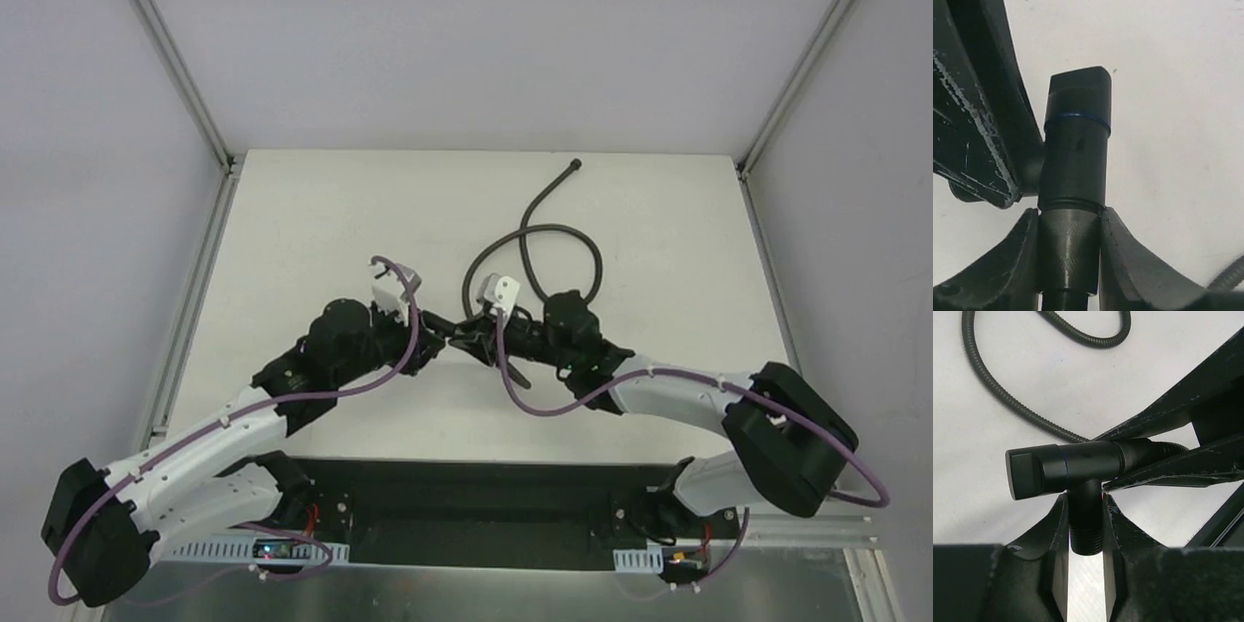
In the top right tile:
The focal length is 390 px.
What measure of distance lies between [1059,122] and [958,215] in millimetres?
194

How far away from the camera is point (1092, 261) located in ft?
0.418

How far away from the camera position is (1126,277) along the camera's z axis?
0.083m

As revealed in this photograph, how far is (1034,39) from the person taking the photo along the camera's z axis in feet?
1.379

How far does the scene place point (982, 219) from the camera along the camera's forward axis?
0.997 feet

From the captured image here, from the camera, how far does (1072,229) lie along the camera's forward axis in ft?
0.420

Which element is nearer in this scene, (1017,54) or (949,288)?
(949,288)

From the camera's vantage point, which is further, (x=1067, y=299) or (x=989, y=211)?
(x=989, y=211)

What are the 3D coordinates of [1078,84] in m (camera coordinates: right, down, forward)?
(-0.004, -0.027, 0.152)

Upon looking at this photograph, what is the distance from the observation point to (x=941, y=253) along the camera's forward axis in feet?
0.940

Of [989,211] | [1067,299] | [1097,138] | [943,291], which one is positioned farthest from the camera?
[989,211]

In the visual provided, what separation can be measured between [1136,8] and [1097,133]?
35.4cm

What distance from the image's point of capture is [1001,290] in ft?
0.240

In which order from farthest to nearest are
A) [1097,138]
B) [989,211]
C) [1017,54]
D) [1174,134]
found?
[1017,54], [1174,134], [989,211], [1097,138]

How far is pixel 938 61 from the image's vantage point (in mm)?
108

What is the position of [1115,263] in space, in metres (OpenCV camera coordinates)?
(0.006, 0.026, 0.092)

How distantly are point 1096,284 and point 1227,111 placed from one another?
295mm

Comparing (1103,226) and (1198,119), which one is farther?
(1198,119)

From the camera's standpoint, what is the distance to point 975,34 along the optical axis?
5.12 inches

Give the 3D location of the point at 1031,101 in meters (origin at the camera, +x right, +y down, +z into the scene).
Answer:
(-0.055, -0.051, 0.373)

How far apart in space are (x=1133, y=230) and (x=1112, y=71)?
0.174m

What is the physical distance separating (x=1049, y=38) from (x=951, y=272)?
10.37 inches

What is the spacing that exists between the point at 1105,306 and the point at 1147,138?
25.8 centimetres
